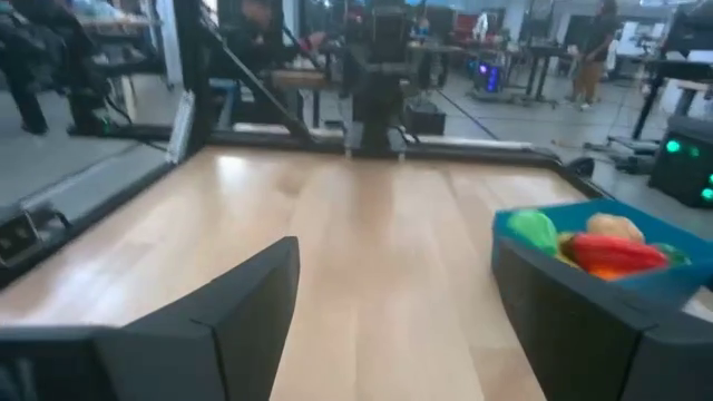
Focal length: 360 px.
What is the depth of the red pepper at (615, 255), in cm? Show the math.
Actual size ~ 3.3 cm
Edge pixels: (614, 270), (617, 237)
Size in pixels = sqrt((617 - 614)**2 + (270 - 237)**2) = 33 px
Distance = focal length * actual size / size in pixels = 360 * 3.3 / 33 = 36.0 cm
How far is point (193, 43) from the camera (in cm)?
66.6
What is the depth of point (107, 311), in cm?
31.9
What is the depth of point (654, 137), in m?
3.551
